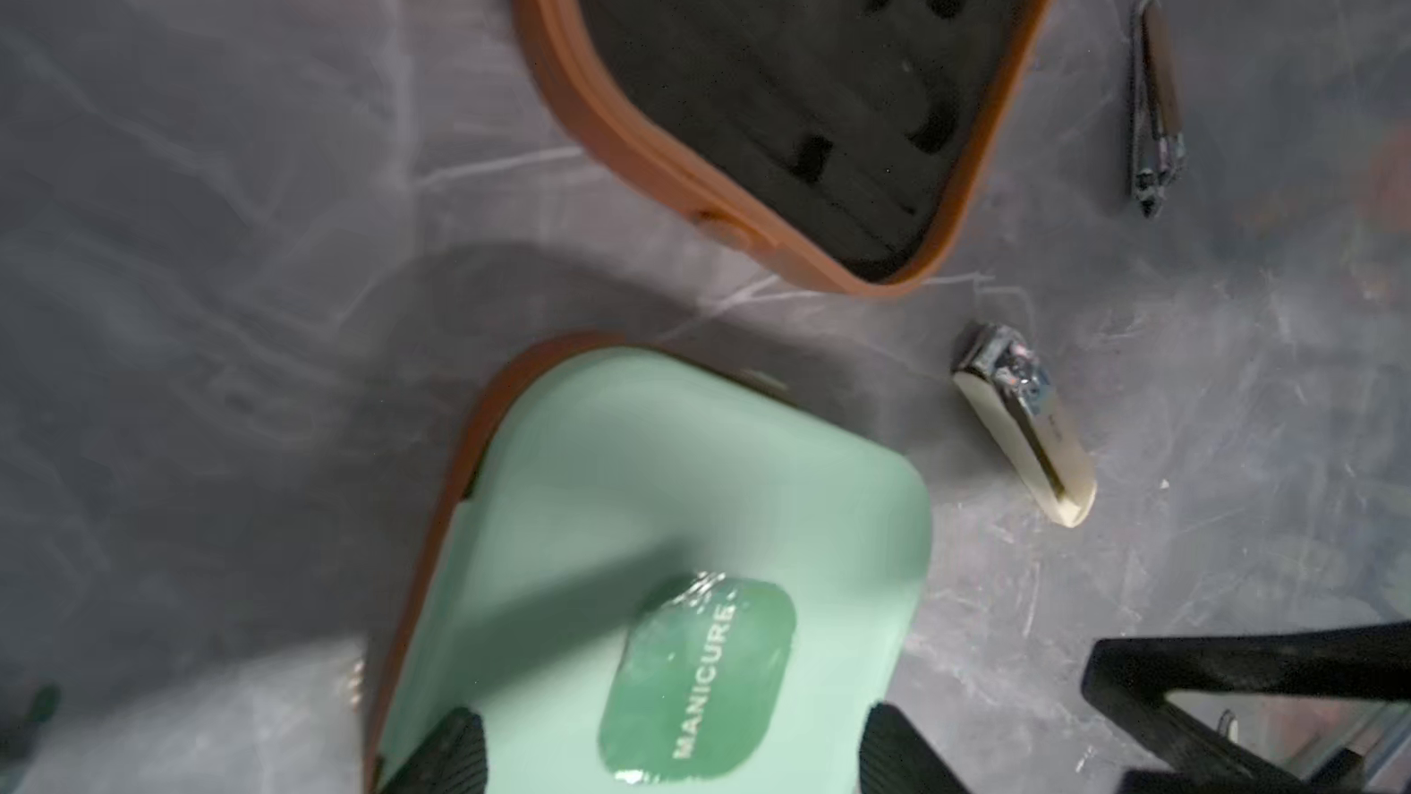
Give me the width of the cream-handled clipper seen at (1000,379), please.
About 2.1cm across.
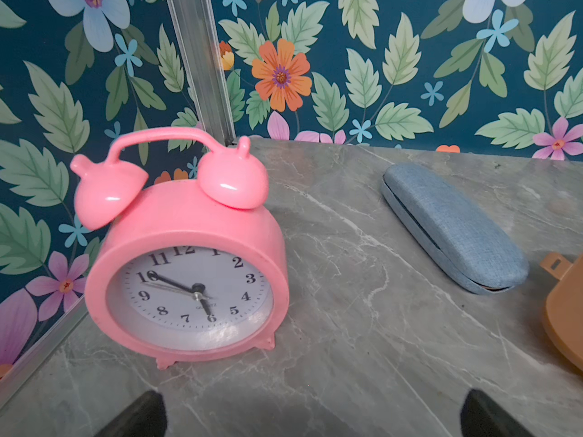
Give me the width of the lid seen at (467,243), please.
About 6.1cm across.
